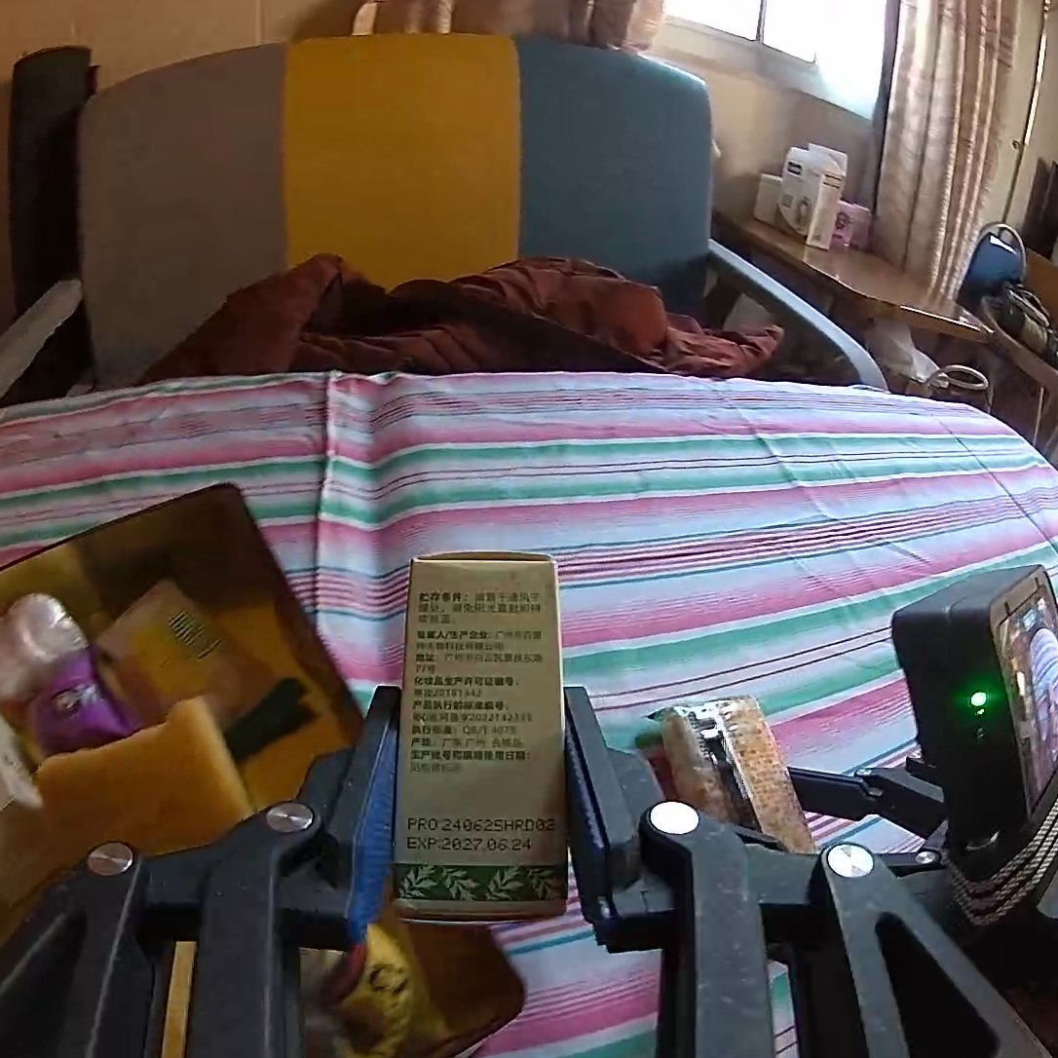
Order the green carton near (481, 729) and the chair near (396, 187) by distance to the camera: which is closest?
green carton
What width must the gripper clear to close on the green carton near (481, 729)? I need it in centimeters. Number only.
2.9
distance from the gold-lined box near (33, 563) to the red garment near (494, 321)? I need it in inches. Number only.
18.8
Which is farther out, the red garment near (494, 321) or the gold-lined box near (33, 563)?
red garment
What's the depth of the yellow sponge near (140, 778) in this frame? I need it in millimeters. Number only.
171
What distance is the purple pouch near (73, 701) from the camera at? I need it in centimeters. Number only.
21.7
